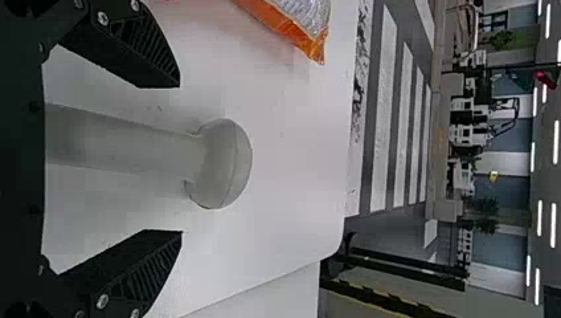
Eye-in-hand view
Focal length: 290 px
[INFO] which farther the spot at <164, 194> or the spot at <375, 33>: The spot at <375, 33>
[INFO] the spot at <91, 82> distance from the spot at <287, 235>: 11.2 in
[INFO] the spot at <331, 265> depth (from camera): 85.8 in
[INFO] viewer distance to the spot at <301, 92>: 15.7 in
